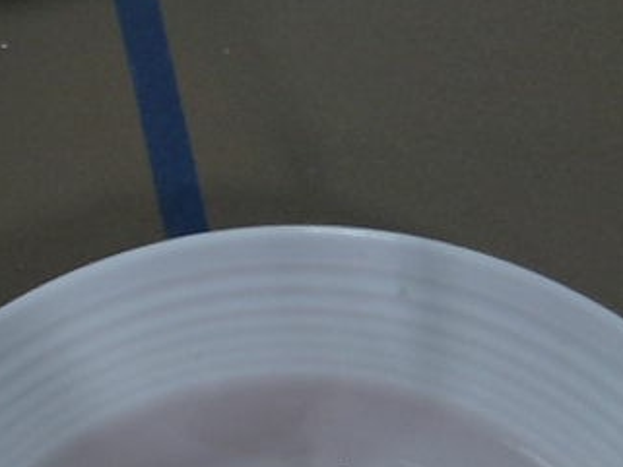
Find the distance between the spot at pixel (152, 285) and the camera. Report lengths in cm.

16.8 centimetres

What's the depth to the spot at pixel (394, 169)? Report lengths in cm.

20.9 centimetres

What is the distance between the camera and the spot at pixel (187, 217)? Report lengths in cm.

20.5 centimetres

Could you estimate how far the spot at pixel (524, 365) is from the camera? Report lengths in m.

0.173 metres

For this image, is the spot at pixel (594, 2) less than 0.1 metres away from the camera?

no

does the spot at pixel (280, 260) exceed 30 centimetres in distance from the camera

no

